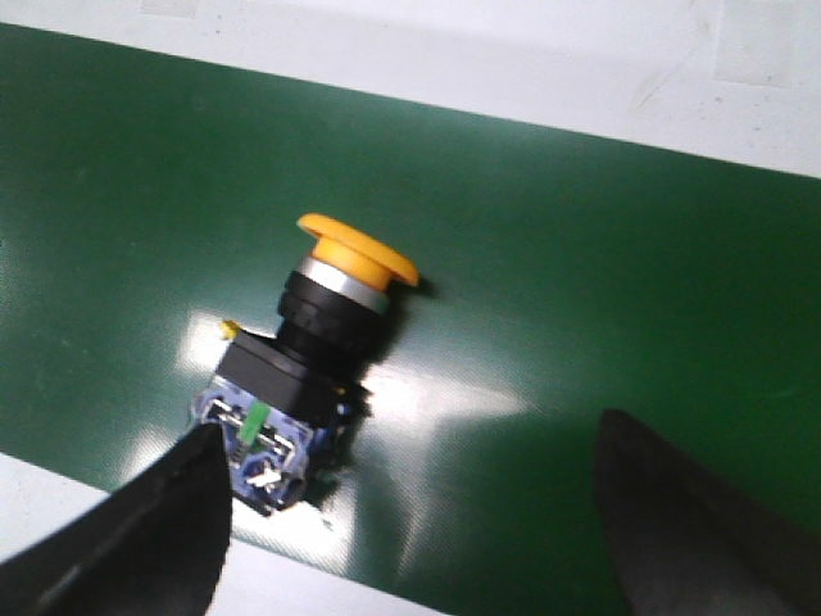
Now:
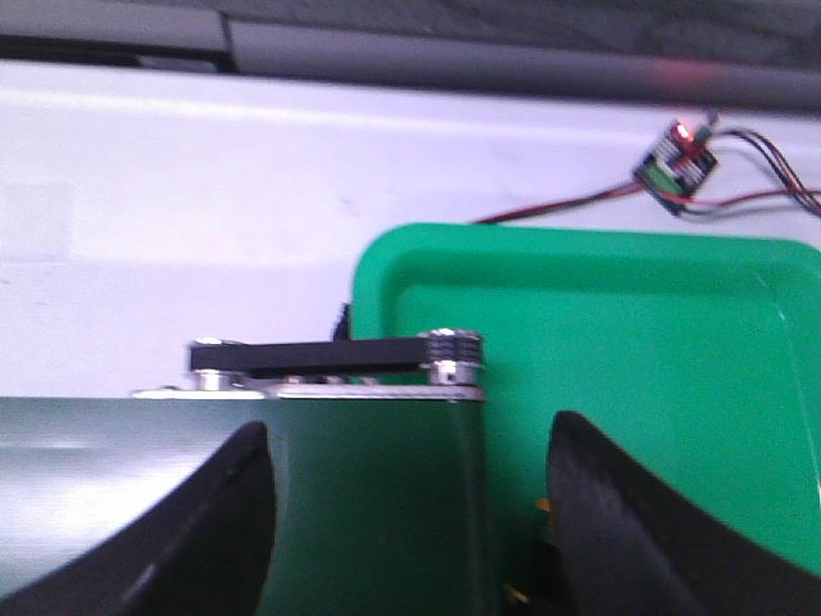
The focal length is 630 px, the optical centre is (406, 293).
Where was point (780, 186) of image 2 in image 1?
out of view
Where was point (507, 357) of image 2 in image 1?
out of view
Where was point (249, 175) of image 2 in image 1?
out of view
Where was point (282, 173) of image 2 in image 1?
out of view
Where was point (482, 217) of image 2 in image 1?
out of view
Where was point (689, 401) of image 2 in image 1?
out of view
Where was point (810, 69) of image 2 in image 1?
out of view
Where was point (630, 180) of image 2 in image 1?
out of view
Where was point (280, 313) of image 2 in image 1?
out of view
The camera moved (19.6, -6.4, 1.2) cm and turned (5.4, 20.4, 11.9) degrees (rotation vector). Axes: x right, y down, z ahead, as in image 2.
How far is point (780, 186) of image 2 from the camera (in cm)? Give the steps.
Same point in image 1: out of view, so can't triangulate
Depth by eye ≈ 37.6 cm
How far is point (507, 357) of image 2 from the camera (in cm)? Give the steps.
Same point in image 1: out of view, so can't triangulate
Depth by eye ≈ 31.7 cm
